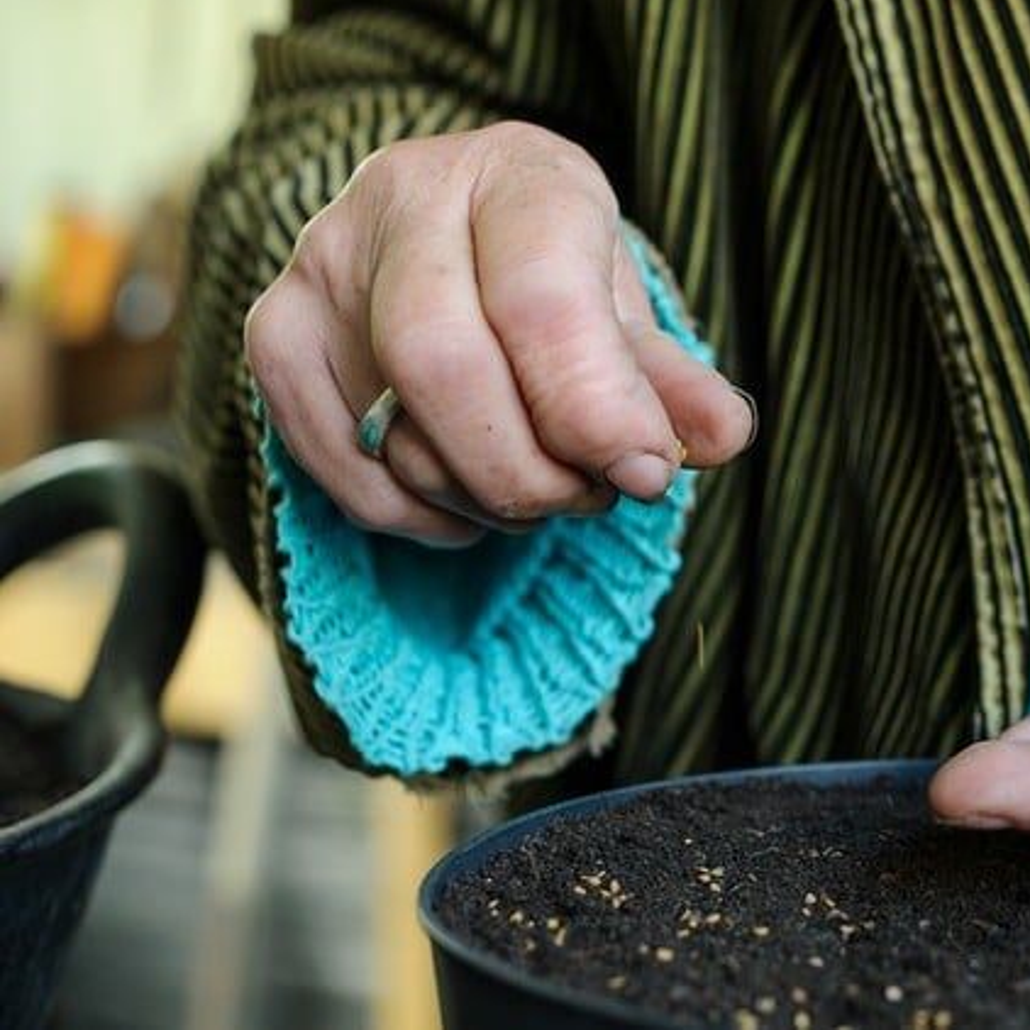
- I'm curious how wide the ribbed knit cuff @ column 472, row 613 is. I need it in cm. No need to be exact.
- Looks like 9 centimeters.
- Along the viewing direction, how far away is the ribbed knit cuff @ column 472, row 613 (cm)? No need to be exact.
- 59 centimeters.
